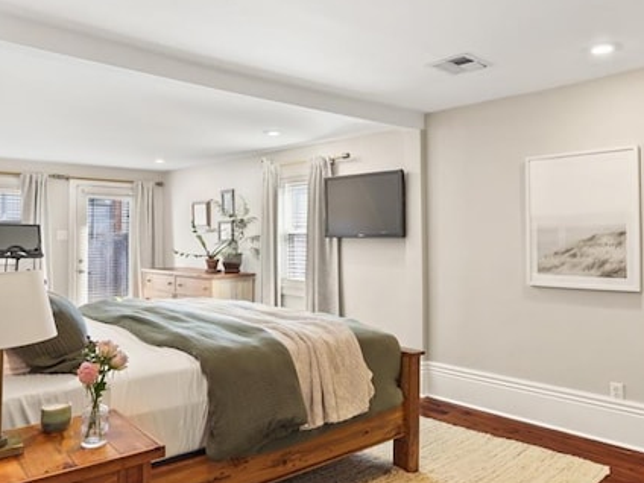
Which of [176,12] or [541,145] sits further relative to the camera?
[541,145]

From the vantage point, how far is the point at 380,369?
2.86 m

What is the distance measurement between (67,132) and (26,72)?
1.92 metres

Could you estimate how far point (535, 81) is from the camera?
136 inches

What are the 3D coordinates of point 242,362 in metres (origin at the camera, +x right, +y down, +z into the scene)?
(-0.35, 0.54, 2.41)

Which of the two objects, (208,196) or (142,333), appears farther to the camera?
(208,196)

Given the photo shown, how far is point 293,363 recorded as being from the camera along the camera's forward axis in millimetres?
2539

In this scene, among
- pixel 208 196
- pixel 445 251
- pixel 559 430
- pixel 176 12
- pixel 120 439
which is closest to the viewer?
pixel 120 439

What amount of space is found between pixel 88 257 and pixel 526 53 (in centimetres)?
654

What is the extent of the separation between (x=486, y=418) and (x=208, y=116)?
3.31 m

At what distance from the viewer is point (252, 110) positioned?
4276mm

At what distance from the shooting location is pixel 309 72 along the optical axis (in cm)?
339

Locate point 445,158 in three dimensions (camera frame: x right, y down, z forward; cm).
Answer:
(104, -69, 433)

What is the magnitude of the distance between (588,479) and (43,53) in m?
3.61

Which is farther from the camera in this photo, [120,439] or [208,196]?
[208,196]

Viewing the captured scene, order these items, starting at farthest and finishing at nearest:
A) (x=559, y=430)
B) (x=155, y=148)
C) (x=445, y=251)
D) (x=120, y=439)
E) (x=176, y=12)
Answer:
1. (x=155, y=148)
2. (x=445, y=251)
3. (x=559, y=430)
4. (x=176, y=12)
5. (x=120, y=439)

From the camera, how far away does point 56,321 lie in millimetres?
2373

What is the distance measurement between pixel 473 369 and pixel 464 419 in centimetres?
46

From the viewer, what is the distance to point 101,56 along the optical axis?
9.63ft

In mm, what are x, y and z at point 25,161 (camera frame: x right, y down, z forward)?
(-3708, -999, 7171)

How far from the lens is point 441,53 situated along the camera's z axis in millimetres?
3013

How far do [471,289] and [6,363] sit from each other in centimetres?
308

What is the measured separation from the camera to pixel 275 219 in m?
6.03
